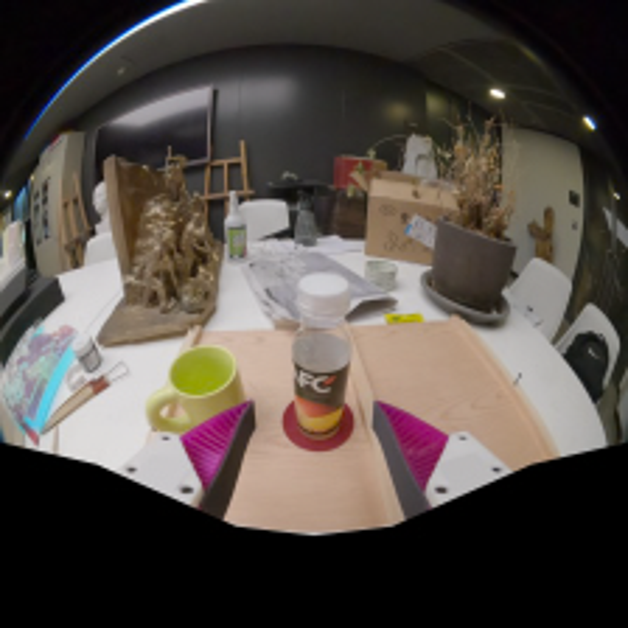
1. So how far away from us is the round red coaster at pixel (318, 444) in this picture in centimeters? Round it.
Around 26 cm.
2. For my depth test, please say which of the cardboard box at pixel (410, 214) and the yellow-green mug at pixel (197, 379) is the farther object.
the cardboard box
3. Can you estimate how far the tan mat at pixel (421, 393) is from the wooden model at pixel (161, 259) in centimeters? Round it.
Straight line: 51 cm.
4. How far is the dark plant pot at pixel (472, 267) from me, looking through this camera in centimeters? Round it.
About 45 cm from the camera.
